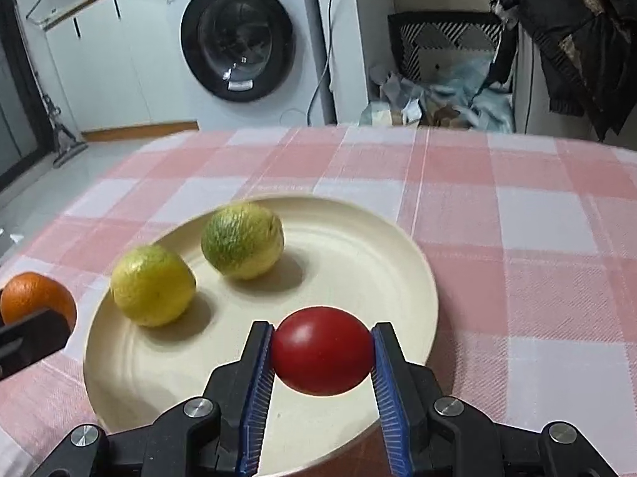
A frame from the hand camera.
Operator: Based on the photo, is the green lime narrow enough to grip with fingers that open to 10 centimeters?
(A) No (B) Yes
Robot: B
Operator: Which horizontal direction should the yellow lemon be moved so that it is in the centre of the image, not off to one side?
(A) right (B) left
Robot: A
Operator: Relative to the yellow lemon at pixel <152, 283>, where is the green lime at pixel <242, 240> along the camera's left/right, up/down and forward/back axes?
(A) 5 centimeters left, 3 centimeters up, 3 centimeters forward (B) 5 centimeters right, 3 centimeters up, 3 centimeters forward (C) 5 centimeters right, 3 centimeters down, 3 centimeters forward (D) 5 centimeters left, 3 centimeters down, 3 centimeters forward
Robot: B
